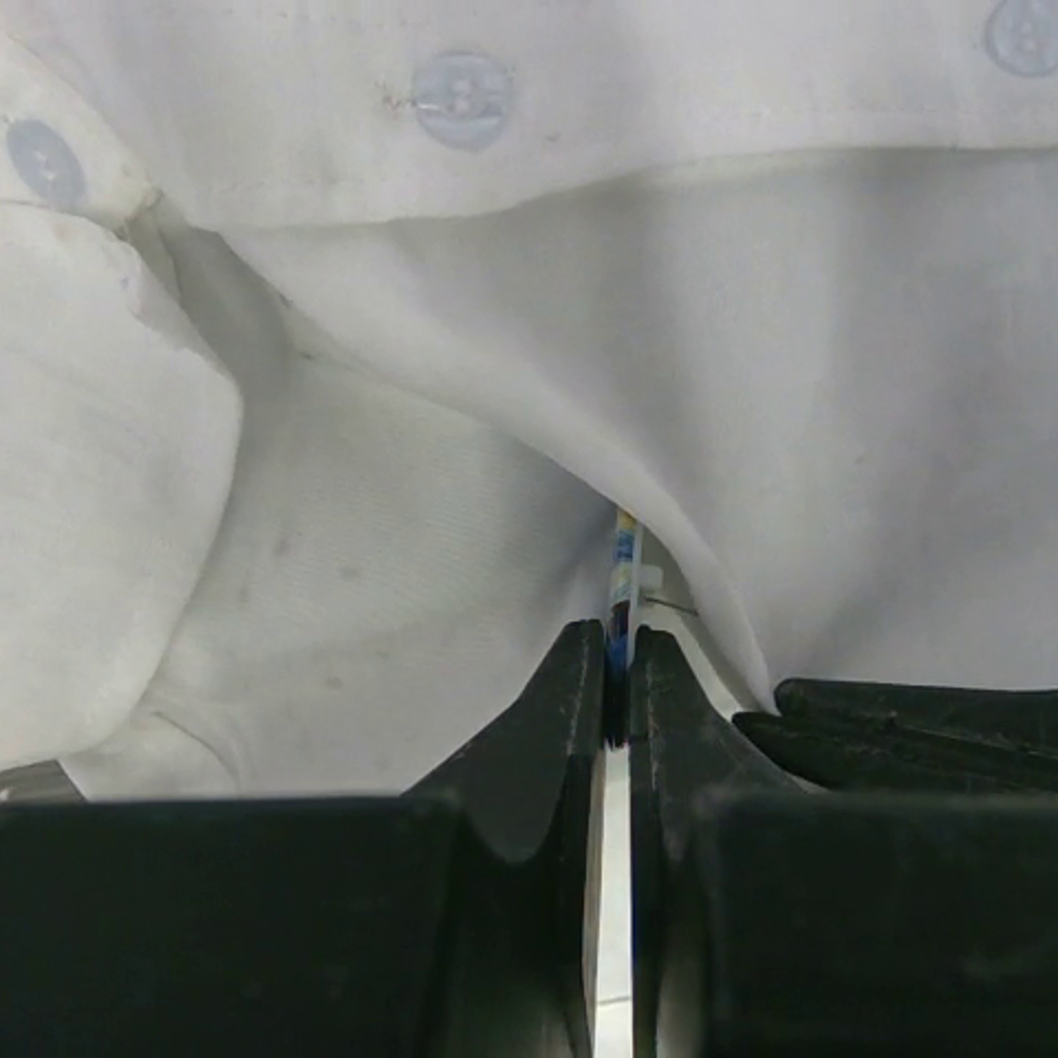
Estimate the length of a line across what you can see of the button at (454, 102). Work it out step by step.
Actual size ~ 1.3 cm
Endpoints: (413, 102), (510, 102)
Size in pixels = 510 - 413 = 97 px
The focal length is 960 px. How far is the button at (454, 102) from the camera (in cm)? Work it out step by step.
Distance = focal length * actual size / size in pixels = 960 * 1.3 / 97 = 12.9 cm
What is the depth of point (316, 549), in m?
0.15
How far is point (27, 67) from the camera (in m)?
0.12
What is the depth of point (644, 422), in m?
0.15
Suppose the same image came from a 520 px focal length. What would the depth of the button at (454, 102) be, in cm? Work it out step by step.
Distance = focal length * actual size / size in pixels = 520 * 1.3 / 97 = 7.0 cm
